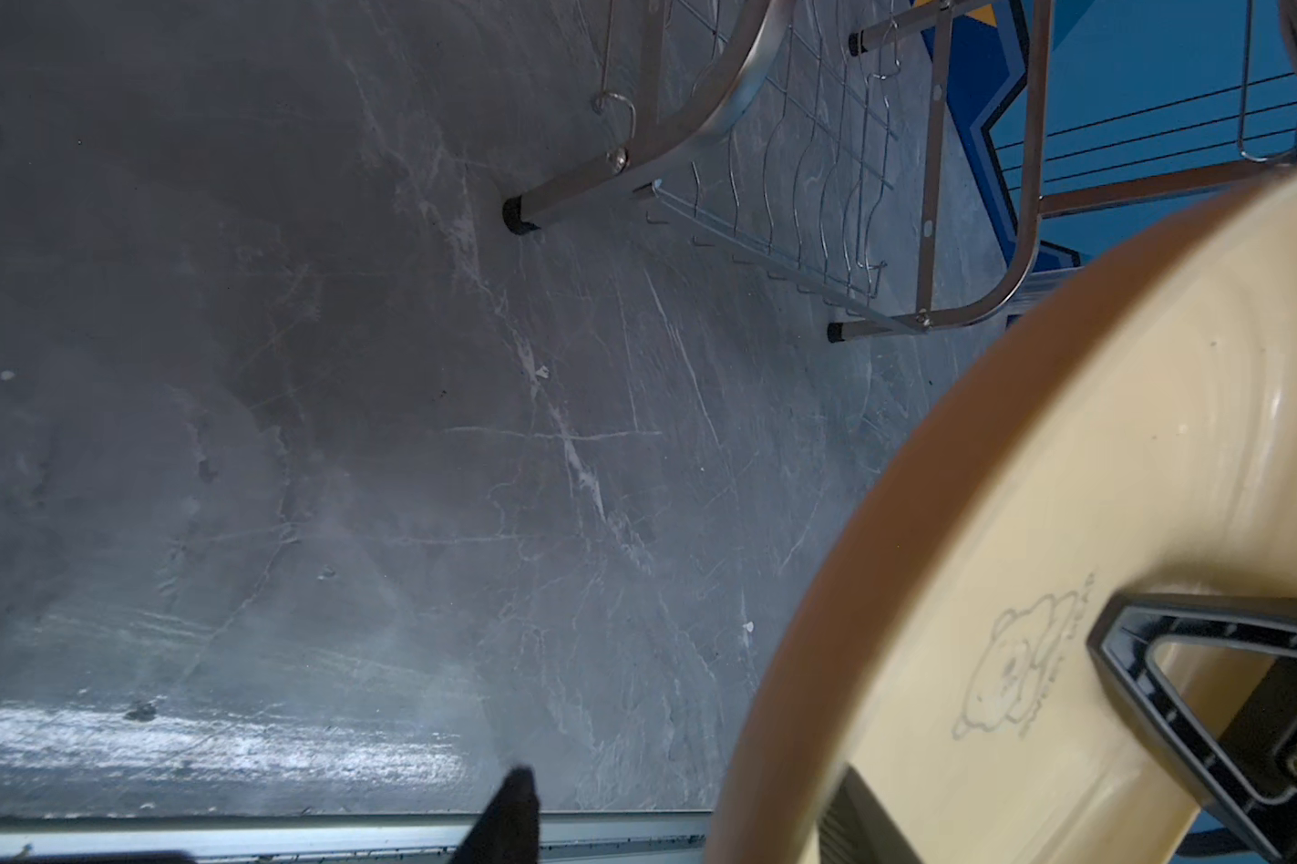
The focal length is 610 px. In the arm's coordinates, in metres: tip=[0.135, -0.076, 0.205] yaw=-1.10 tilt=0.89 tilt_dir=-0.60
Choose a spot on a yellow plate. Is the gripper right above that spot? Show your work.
Yellow plate: pixel (1158, 484)
Going straight down, the gripper lands at: (281, 568)
Error right in the image ≈ 0.113 m
Error up in the image ≈ 0.040 m
Image right, in the arm's axes = (cos(yaw), sin(yaw)) = (cos(-1.10), sin(-1.10)) = (0.454, -0.891)
Image up, in the arm's axes = (-sin(yaw), cos(yaw)) = (0.891, 0.454)
Move = error right · image right + error up · image up = 0.113 · (0.454, -0.891) + 0.040 · (0.891, 0.454) = (0.087, -0.083) m
New position = tip + move = (0.135, -0.076) + (0.087, -0.083) = (0.222, -0.159) m
Length of the move = √(0.087² + (-0.083)²) = 0.120 m
Lined up (within 0.02 m)? 0.120 ≥ 0.02, so no
